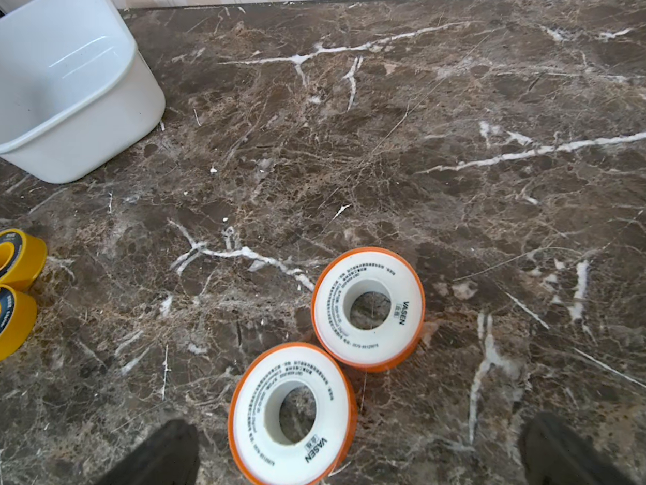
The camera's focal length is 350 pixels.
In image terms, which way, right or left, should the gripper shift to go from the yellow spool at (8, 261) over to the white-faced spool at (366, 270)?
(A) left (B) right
B
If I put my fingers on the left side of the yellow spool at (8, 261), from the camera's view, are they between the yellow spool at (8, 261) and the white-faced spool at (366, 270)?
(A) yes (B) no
B
